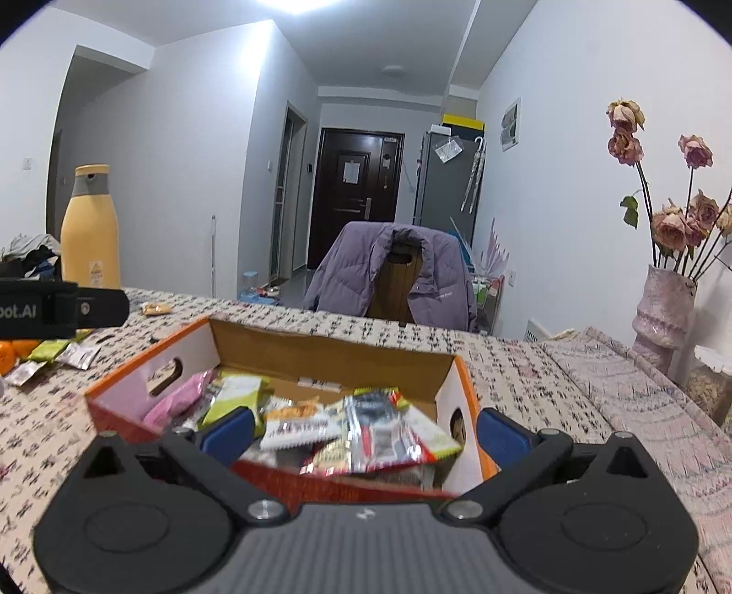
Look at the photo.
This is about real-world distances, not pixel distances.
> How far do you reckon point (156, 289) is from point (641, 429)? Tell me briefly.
Roughly 343 centimetres in a straight line.
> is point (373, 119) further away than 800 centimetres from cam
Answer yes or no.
no
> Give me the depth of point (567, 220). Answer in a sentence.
It's roughly 118 centimetres from the lens.
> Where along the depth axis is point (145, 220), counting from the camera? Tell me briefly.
Roughly 255 centimetres.
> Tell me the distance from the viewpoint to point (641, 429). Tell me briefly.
Looks like 35 centimetres.
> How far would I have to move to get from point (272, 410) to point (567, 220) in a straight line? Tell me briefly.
Around 138 centimetres, point to point.
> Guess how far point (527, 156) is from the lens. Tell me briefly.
Roughly 162 centimetres from the viewpoint.
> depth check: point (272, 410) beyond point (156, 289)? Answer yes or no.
no
